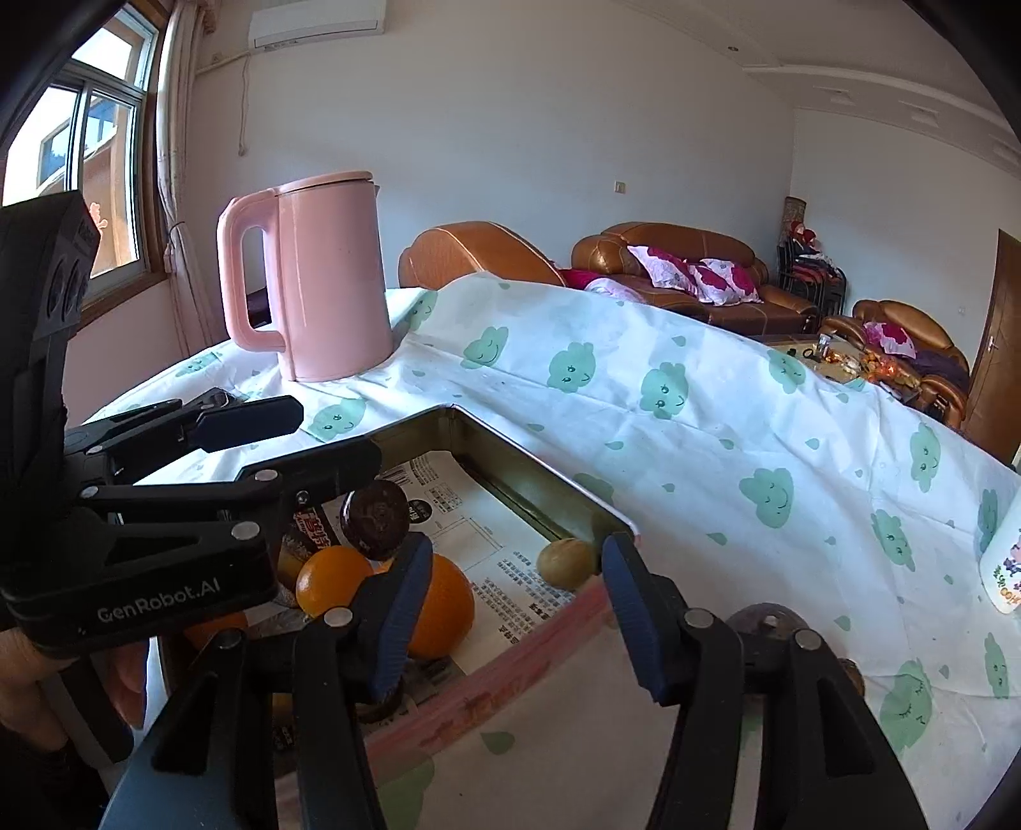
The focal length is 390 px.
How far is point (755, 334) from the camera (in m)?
2.236
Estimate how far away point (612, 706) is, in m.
0.132
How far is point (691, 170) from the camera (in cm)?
247.4
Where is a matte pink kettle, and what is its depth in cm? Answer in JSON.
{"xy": [320, 228], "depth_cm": 30.1}
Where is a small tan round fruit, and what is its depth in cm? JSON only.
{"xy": [565, 563], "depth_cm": 17.6}
